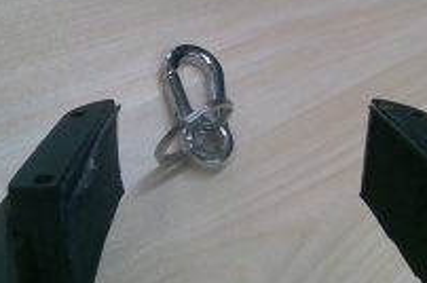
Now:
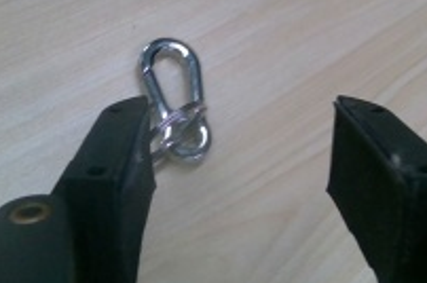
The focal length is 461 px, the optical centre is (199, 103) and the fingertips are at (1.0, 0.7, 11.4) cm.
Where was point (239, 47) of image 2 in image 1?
[260, 64]
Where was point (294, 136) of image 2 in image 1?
[312, 154]
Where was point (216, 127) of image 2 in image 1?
[236, 137]
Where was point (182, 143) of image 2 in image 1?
[204, 146]
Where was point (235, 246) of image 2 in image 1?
[254, 257]
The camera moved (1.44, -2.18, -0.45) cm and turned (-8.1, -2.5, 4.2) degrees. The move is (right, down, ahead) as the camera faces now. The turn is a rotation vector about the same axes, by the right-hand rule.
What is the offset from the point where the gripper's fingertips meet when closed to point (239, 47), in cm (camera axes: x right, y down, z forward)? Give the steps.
Same point in image 1: (260, 64)
Lens distortion: small
Without the rotation = (260, 64) rotated by (8.1, 2.5, -4.2) degrees = (277, -9)
Parallax in y = -9 − 47 = -56 px
Pixels from centre = -9 − 103 = -112 px
Depth = (focal length × move down − pixels from centre × move ahead) ÷ parallax = (461 × (-2.18) − (-112) × (-0.45)) ÷ (-56) = (-1004.98 − 50.4) ÷ (-56) = -1055.38 ÷ (-56) = 18.8 cm
Right of the camera = (x − centre x) × depth ÷ focal length = (239 − 199) × 18.8 ÷ 461 = 1.6 cm
Down from the camera = (y − centre y) × depth ÷ focal length = (47 − 103) × 18.8 ÷ 461 = -2.3 cm
From the fingertips = (right, down, depth) − fingertips = (1.6, -2.3, 18.8) − (1.0, 0.7, 11.4) = (0.6, -3.0, 7.4) cm
Between the fingers? no
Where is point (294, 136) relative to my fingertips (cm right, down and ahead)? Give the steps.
Same point in image 1: (312, 154)
Lens distortion: small
Without the rotation = (312, 154) rotated by (8.1, 2.5, -4.2) degrees = (334, 80)
Parallax in y = 80 − 136 = -56 px
Pixels from centre = 80 − 103 = -23 px
Depth = (focal length × move down − pixels from centre × move ahead) ÷ parallax = (461 × (-2.18) − (-23) × (-0.45)) ÷ (-56) = (-1004.98 − 10.35) ÷ (-56) = -1015.33 ÷ (-56) = 18.1 cm
Right of the camera = (x − centre x) × depth ÷ focal length = (294 − 199) × 18.1 ÷ 461 = 3.7 cm
Down from the camera = (y − centre y) × depth ÷ focal length = (136 − 103) × 18.1 ÷ 461 = 1.3 cm
From the fingertips = (right, down, depth) − fingertips = (3.7, 1.3, 18.1) − (1.0, 0.7, 11.4) = (2.7, 0.6, 6.7) cm
Between the fingers? no
